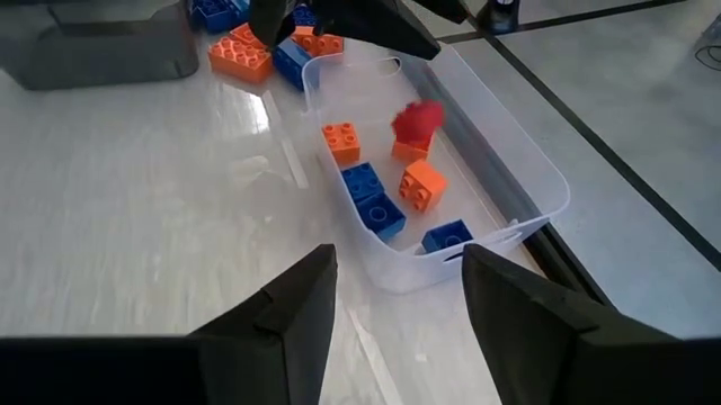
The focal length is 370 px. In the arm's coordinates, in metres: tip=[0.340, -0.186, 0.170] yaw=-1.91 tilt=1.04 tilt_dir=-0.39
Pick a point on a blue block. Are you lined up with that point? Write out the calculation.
Blue block: at (452, 234)
Going straight down, the gripper lands at: (355, 390)
Gap right in the picture ≈ 0.072 m
Gap up in the picture ≈ 0.104 m
Picture right, in the arm's axes = (cos(yaw), sin(yaw)) = (cos(-1.91), sin(-1.91)) = (-0.333, -0.943)
Picture up, in the arm's axes = (-sin(yaw), cos(yaw)) = (0.943, -0.333)
Move = gap right × picture right + gap up × picture up = 0.072 × (-0.333, -0.943) + 0.104 × (0.943, -0.333) = (0.074, -0.103) m
Target = tip + move = (0.340, -0.186) + (0.074, -0.103) = (0.414, -0.289) m
Distance to move = √(0.074² + (-0.103)²) = 0.127 m
Lined up (within 0.02 m)? 0.127 ≥ 0.02, so no
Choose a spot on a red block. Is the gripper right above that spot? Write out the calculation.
Red block: at (424, 114)
Going straight down, the gripper lands at: (355, 390)
Gap right in the picture ≈ 0.049 m
Gap up in the picture ≈ 0.188 m
Picture right, in the arm's axes = (cos(yaw), sin(yaw)) = (cos(-1.91), sin(-1.91)) = (-0.333, -0.943)
Picture up, in the arm's axes = (-sin(yaw), cos(yaw)) = (0.943, -0.333)
Move = gap right × picture right + gap up × picture up = 0.049 × (-0.333, -0.943) + 0.188 × (0.943, -0.333) = (0.161, -0.109) m
Target = tip + move = (0.340, -0.186) + (0.161, -0.109) = (0.501, -0.295) m
Distance to move = √(0.161² + (-0.109)²) = 0.194 m
Lined up (within 0.02 m)? 0.194 ≥ 0.02, so no
